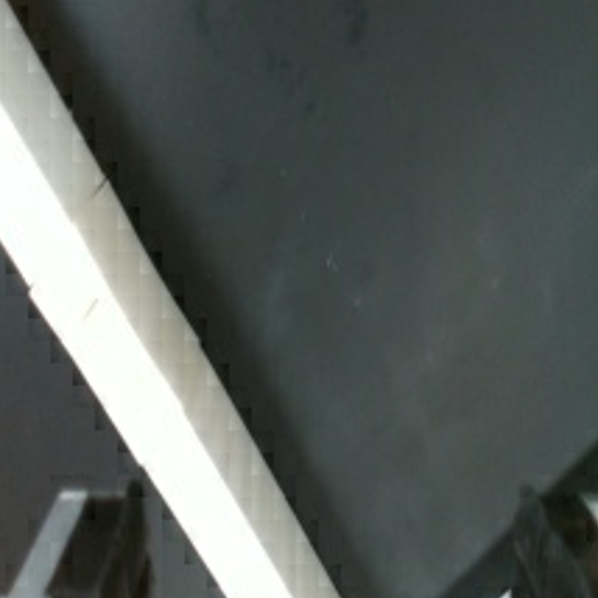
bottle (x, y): can't see any bottle
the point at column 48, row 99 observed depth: 15.3 centimetres
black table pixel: column 375, row 236
